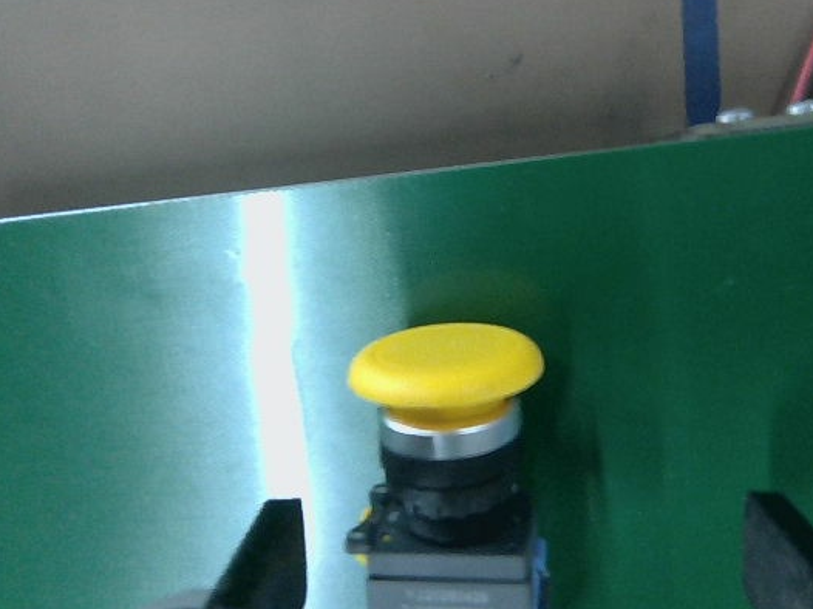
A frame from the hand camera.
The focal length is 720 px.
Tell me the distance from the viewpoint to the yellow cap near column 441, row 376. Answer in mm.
144
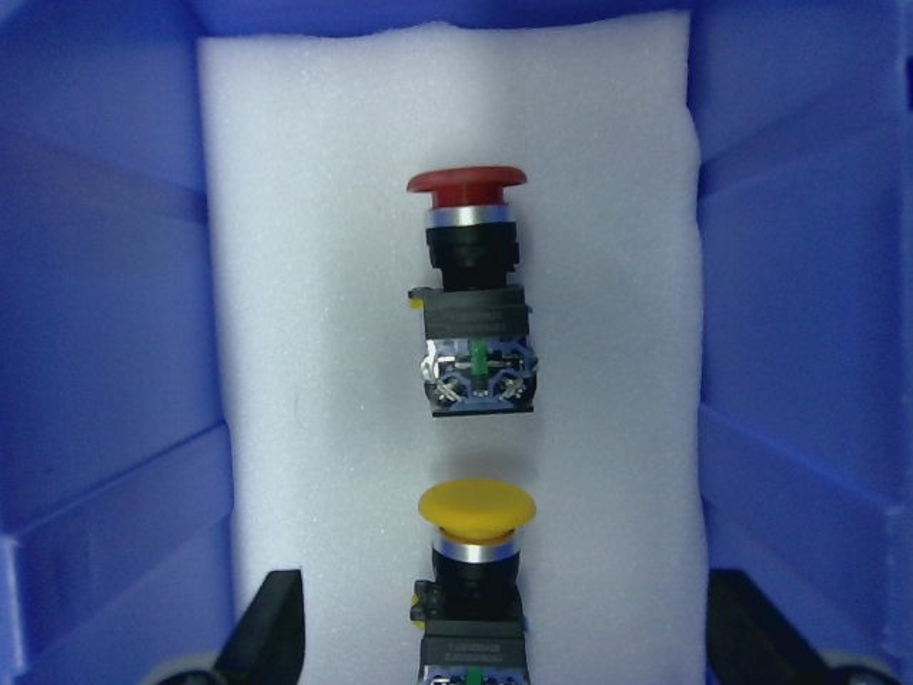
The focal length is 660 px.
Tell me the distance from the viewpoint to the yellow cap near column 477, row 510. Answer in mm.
211
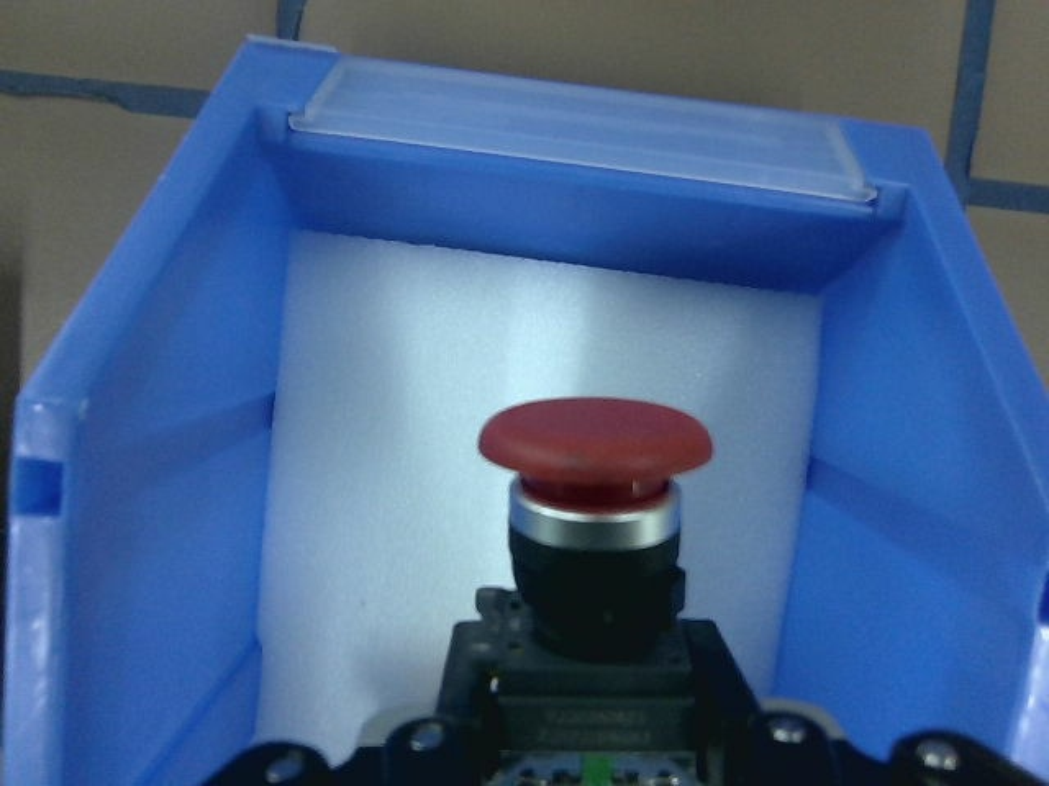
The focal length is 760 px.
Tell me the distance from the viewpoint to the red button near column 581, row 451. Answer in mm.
134
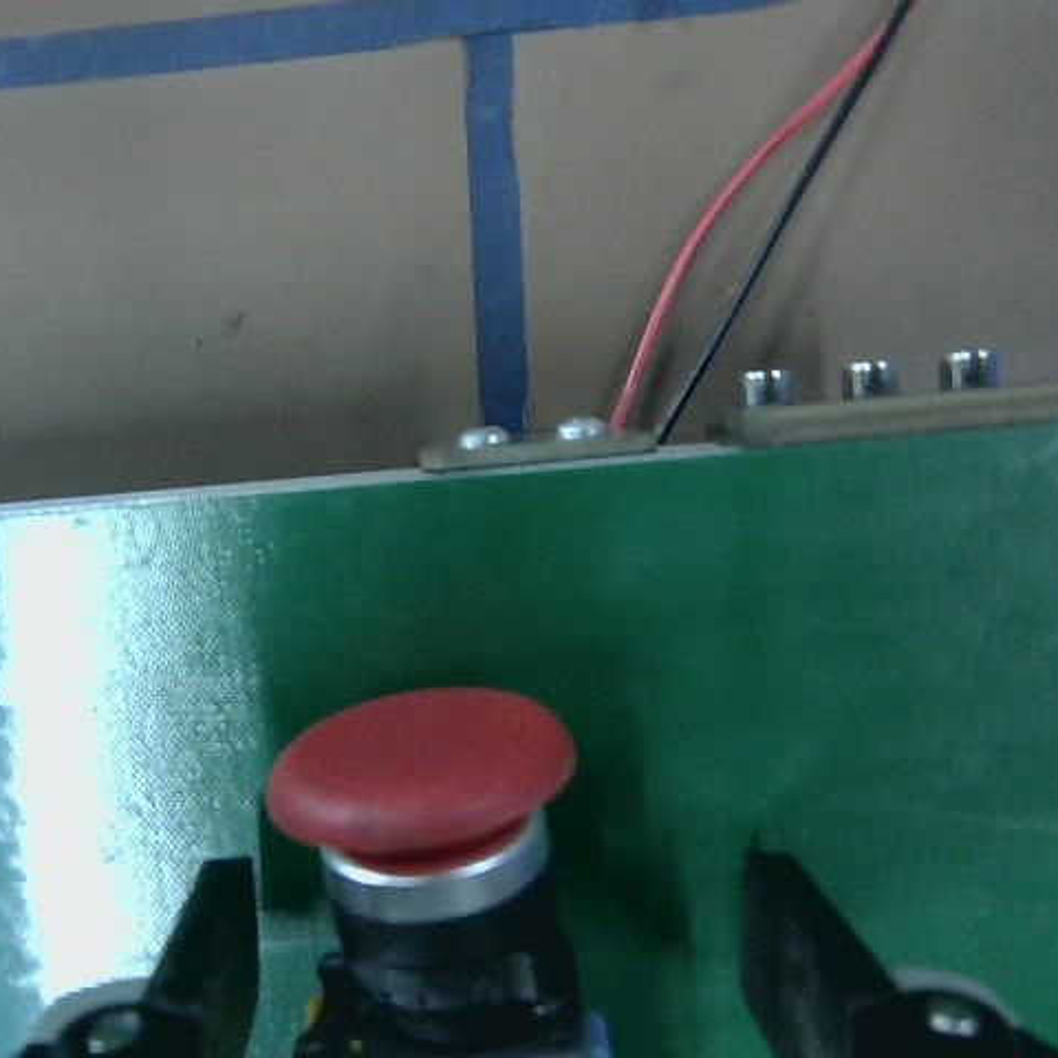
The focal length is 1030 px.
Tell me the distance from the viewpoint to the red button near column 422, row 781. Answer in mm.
131
